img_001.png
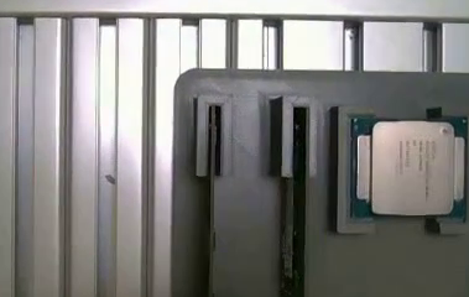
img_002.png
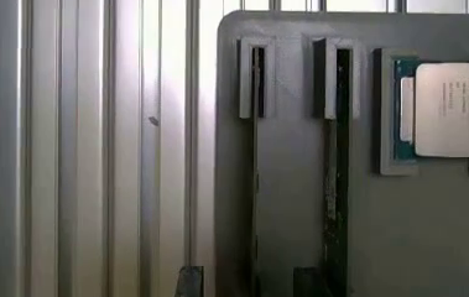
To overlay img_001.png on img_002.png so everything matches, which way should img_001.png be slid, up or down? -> up
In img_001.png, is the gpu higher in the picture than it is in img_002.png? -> no
